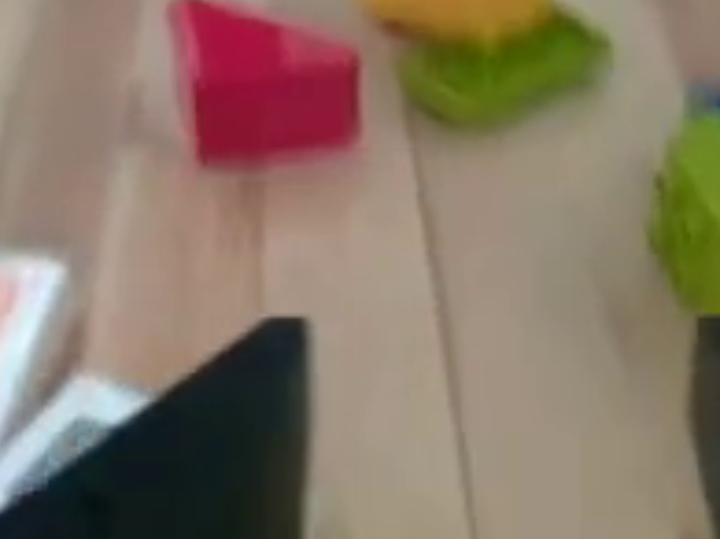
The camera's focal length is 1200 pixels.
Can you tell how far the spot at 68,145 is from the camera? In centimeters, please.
Roughly 36.3 centimeters
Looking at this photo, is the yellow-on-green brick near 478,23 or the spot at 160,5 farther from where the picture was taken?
The spot at 160,5
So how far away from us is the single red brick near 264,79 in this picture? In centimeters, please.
Roughly 33.7 centimeters
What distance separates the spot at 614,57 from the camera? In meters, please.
Roughly 0.398 meters
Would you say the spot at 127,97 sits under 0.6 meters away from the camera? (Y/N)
Y
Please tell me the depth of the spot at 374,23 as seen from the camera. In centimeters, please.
Roughly 41.5 centimeters
